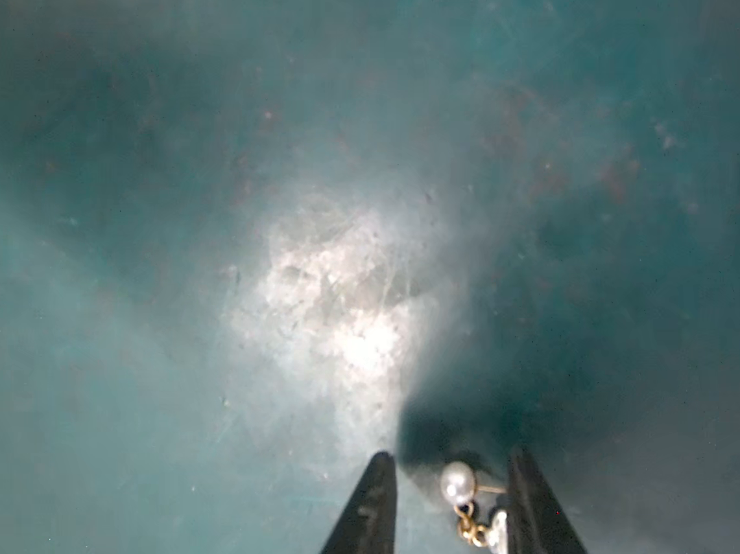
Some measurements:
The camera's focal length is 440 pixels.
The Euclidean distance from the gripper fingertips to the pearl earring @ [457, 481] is 1 centimeter.
